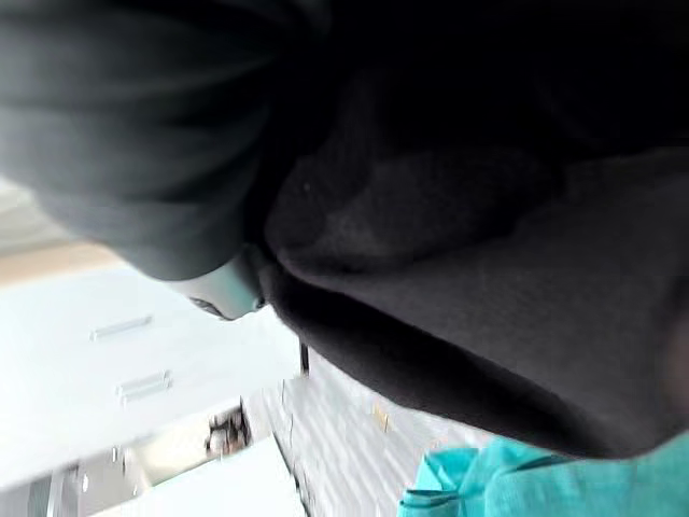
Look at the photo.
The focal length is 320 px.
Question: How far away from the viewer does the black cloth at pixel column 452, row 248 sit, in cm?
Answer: 6.5

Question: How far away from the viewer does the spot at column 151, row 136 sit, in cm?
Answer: 5.0

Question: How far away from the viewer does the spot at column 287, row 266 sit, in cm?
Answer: 7.2

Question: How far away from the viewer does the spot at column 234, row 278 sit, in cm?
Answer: 8.5

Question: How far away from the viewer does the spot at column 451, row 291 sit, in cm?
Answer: 6.0

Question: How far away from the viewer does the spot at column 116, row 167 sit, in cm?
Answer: 5.2

